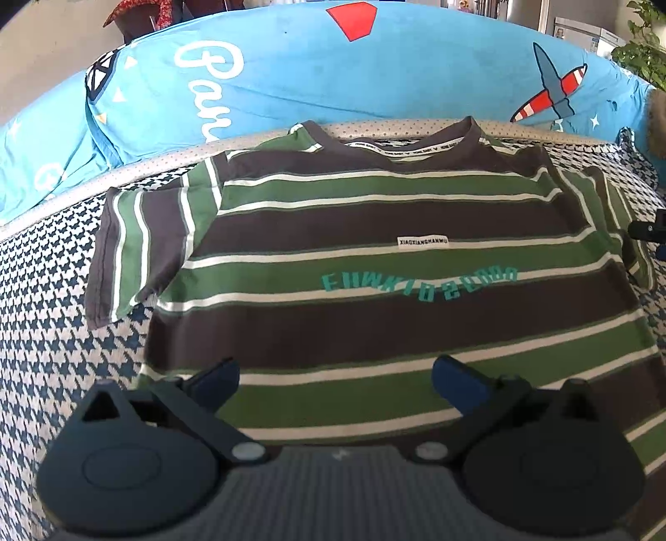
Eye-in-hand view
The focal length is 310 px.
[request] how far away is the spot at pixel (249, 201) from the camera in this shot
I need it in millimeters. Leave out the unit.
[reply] 238
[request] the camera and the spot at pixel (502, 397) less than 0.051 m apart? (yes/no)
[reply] No.
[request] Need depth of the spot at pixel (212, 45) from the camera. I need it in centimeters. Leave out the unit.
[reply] 25
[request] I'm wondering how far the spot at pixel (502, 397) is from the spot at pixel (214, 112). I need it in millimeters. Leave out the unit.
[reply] 381
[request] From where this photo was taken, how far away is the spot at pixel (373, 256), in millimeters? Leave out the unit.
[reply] 211
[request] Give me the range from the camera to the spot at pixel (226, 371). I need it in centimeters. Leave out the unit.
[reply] 12
